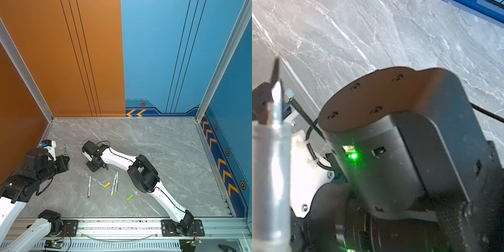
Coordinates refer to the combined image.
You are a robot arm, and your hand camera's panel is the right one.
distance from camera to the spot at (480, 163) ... 192 millimetres
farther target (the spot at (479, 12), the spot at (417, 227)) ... The spot at (479, 12)
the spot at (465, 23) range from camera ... 732 millimetres
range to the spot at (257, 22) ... 415 millimetres
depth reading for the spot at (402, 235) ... 216 millimetres
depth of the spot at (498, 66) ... 744 millimetres
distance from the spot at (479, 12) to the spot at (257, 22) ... 552 millimetres
